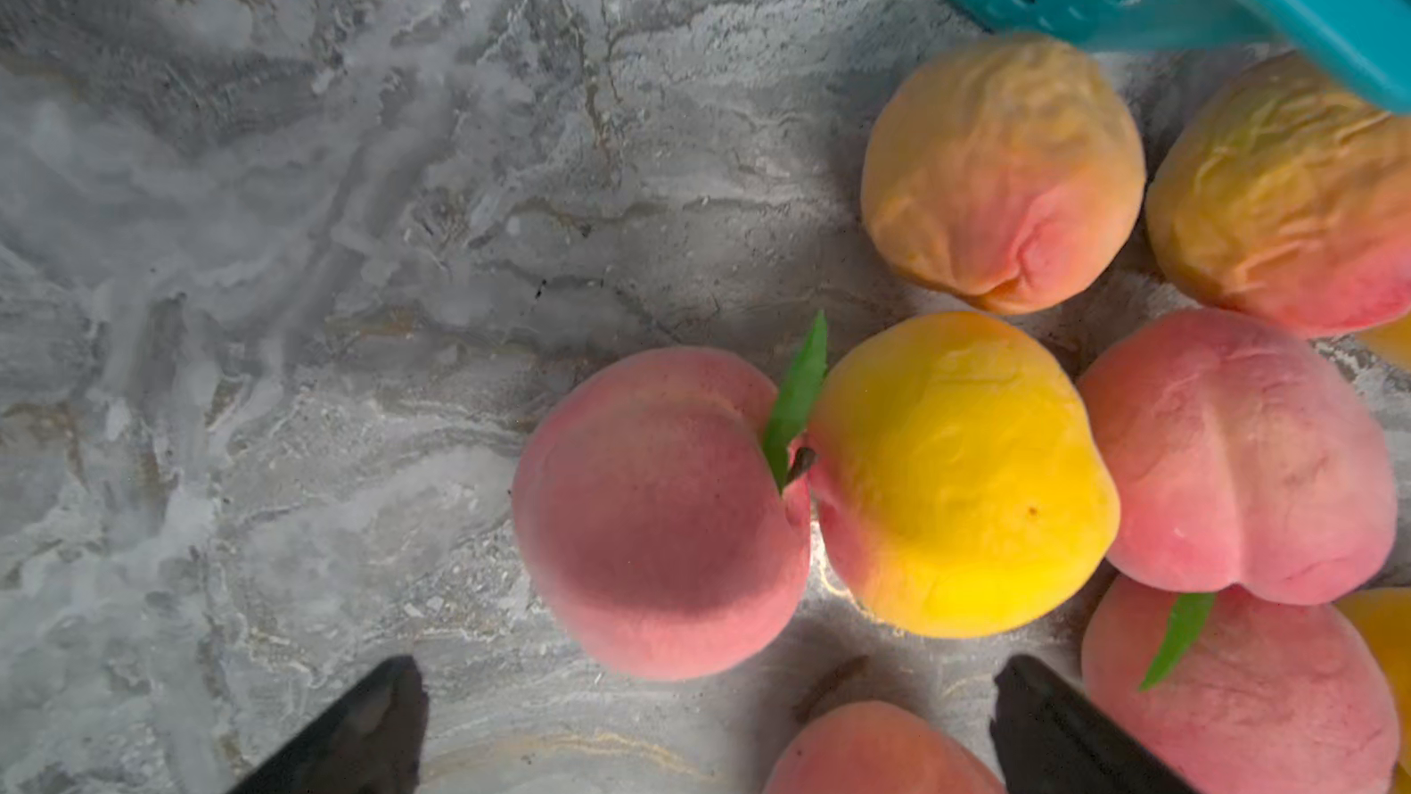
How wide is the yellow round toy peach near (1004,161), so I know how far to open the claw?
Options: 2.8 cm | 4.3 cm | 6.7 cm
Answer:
6.7 cm
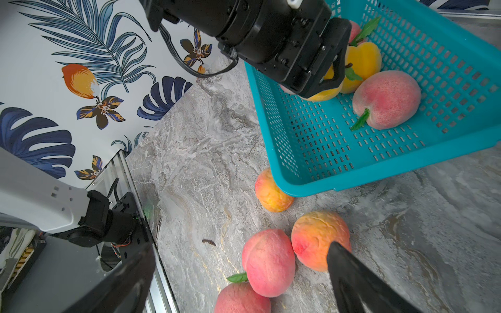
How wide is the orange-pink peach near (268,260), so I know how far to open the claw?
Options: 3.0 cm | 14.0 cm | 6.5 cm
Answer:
6.5 cm
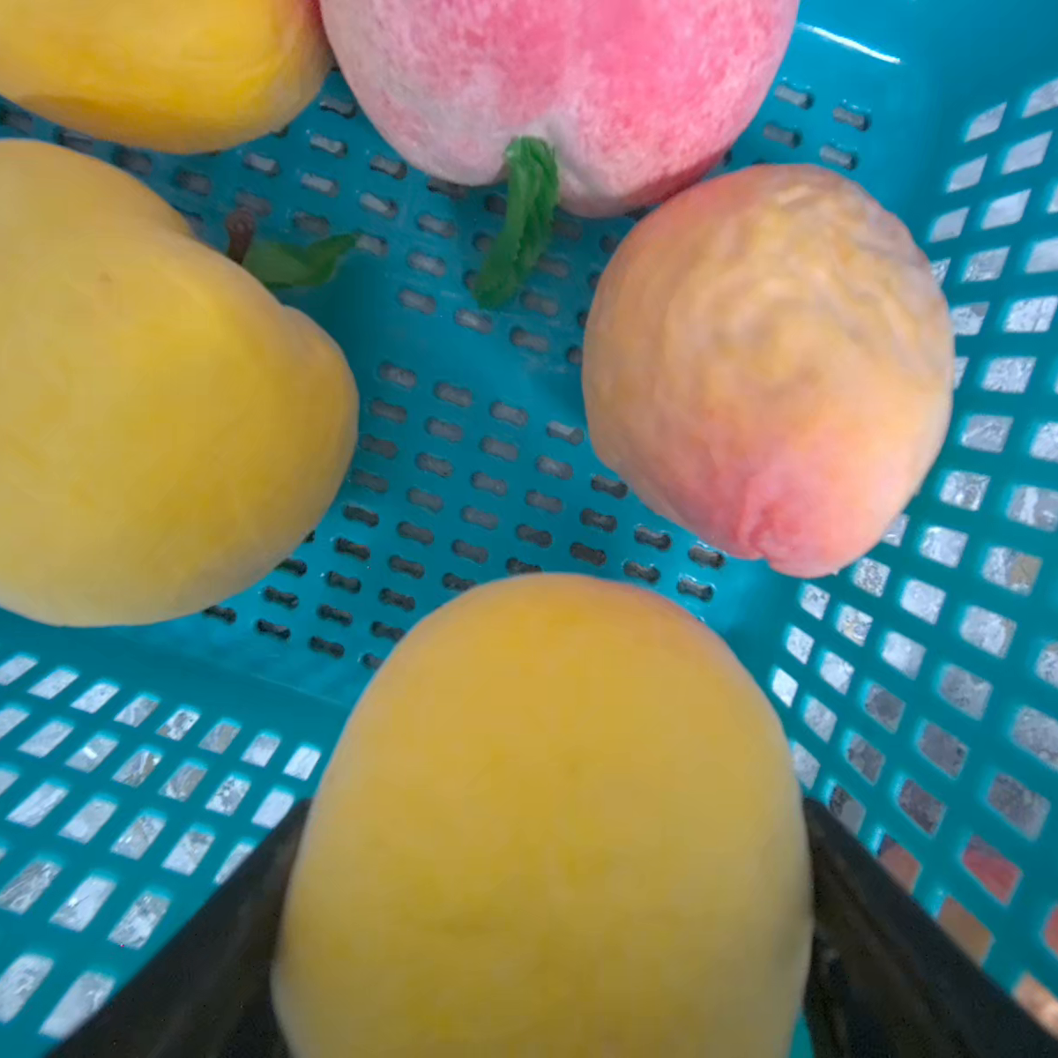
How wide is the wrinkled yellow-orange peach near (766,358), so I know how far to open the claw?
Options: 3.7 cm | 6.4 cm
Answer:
6.4 cm
